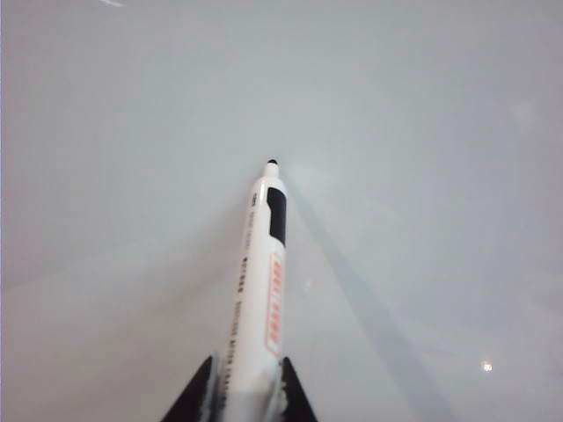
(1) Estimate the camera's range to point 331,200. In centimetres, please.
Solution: about 17.2 cm
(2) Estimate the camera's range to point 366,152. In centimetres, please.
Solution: about 16.7 cm
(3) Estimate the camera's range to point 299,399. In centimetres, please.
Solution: about 8.3 cm
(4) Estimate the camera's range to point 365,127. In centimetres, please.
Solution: about 16.7 cm
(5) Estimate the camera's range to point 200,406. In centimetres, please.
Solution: about 7.8 cm
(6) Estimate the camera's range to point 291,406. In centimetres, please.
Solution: about 8.0 cm
